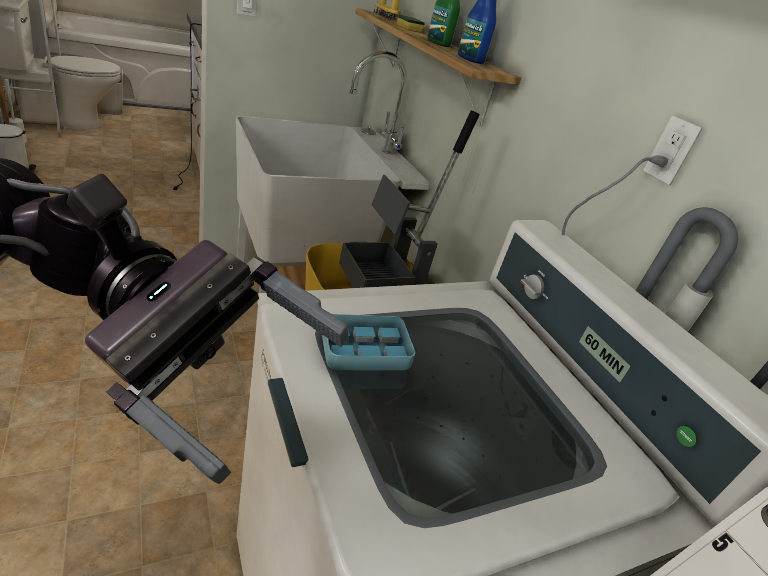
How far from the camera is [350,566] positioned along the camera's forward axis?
1.886ft

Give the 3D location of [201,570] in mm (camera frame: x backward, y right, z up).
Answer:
(-1386, -505, -781)

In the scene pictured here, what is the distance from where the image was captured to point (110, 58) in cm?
398.1

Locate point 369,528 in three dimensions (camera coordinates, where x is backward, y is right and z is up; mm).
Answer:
(-617, -18, -296)

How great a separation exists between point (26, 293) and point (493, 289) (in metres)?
2.004

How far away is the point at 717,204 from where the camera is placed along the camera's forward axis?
90.5 centimetres

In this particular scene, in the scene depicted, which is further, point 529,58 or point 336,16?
point 336,16

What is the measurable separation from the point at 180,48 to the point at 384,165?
3180 millimetres

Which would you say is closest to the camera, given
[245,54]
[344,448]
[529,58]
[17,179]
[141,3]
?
[17,179]

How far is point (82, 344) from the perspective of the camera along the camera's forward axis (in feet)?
6.431

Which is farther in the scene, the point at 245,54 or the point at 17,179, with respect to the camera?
the point at 245,54

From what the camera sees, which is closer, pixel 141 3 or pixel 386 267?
pixel 386 267

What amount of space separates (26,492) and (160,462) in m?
0.358

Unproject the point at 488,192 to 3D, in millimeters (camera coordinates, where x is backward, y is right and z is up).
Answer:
(-1503, 313, 286)

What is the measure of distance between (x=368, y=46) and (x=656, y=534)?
6.648 ft

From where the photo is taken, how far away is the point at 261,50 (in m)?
1.985

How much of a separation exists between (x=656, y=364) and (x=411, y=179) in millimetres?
1143

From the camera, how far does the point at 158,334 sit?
1.103 feet

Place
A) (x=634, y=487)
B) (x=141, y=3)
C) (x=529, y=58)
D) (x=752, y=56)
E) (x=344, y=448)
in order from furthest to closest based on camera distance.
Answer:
(x=141, y=3) > (x=529, y=58) > (x=752, y=56) > (x=634, y=487) > (x=344, y=448)

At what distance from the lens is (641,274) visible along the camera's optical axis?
1.052 m

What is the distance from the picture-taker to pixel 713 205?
91.2 centimetres

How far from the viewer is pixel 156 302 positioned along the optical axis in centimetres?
34.9
